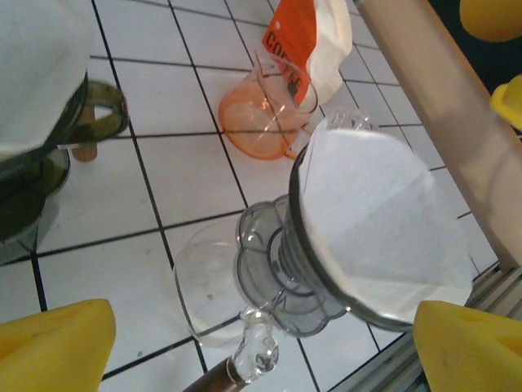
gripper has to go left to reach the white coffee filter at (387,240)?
No.
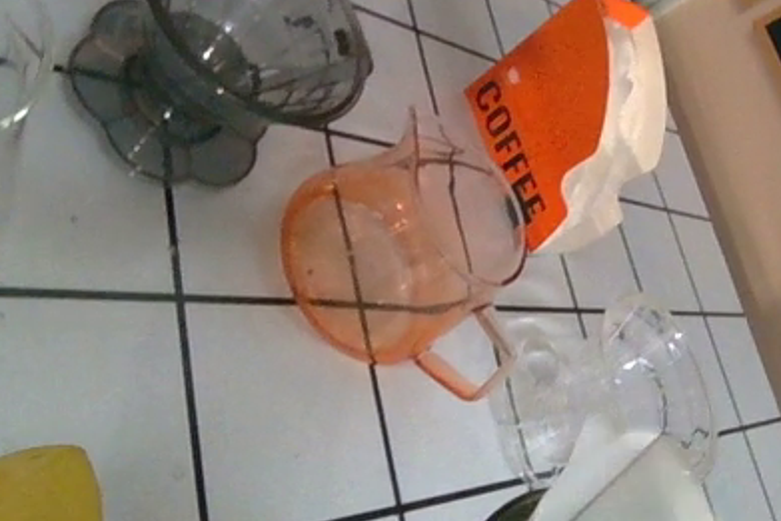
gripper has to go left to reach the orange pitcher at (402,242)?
Yes.
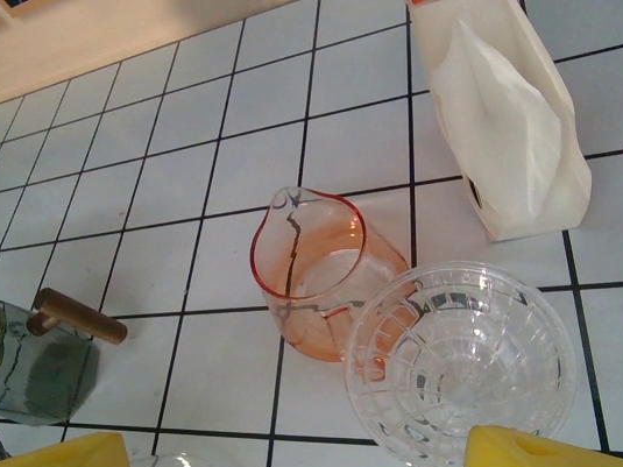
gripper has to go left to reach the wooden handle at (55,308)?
Yes.
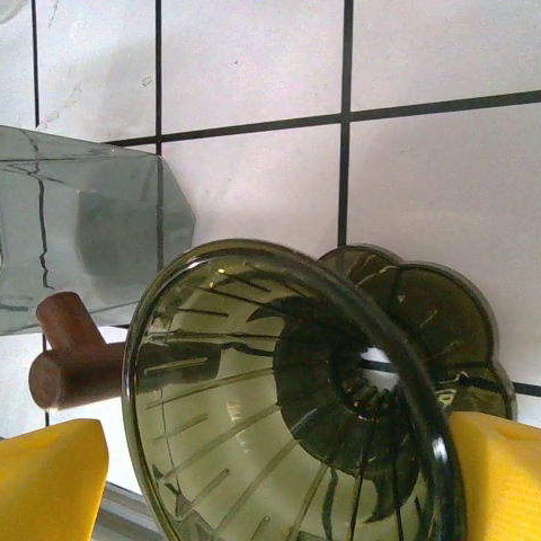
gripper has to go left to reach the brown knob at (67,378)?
Yes.
